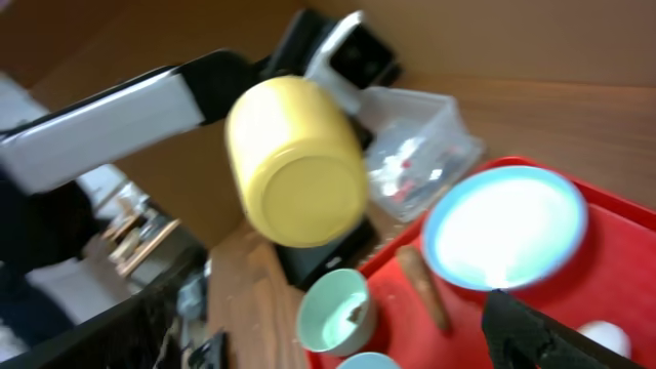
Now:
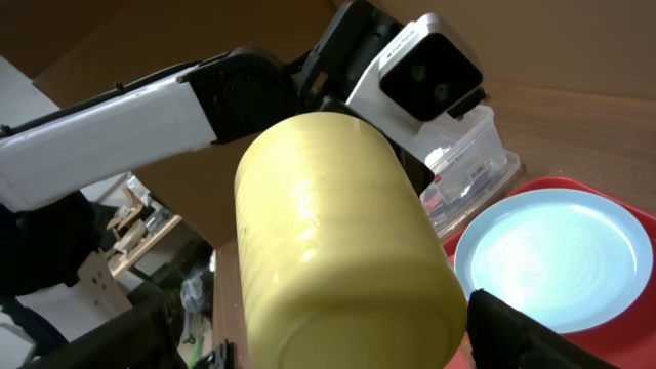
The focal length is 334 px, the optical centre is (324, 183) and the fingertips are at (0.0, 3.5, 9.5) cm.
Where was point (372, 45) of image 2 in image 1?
[319, 40]
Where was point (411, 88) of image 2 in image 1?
[350, 65]
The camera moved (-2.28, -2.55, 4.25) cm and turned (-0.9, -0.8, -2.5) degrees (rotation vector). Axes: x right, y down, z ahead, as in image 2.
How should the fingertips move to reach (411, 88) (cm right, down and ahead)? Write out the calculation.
In image 1: (350, 65)
Lens distortion: small
With the camera's turn undone = (350, 65) rotated by (0.9, 0.8, 2.5) degrees = (360, 60)
Shift in x = 360 - 411 = -51 px
Pixels from centre = 360 - 324 = 36 px
Depth = (focal length · move right - pixels from centre · move ahead) / shift = (334 · (-2.28) - 36 · 4.25) / (-51) = (-761.52 - 153) / (-51) = -914.52 / (-51) = 17.9 cm
Right of the camera = (x - centre x) · depth / focal length = (411 - 324) · 17.9 / 334 = 4.7 cm
Down from the camera = (y - centre y) · depth / focal length = (88 - 183) · 17.9 / 334 = -5.1 cm
From the fingertips = (right, down, depth) - fingertips = (4.7, -5.1, 17.9) - (0.0, 3.5, 9.5) = (4.7, -8.6, 8.4) cm
Between the fingers? no
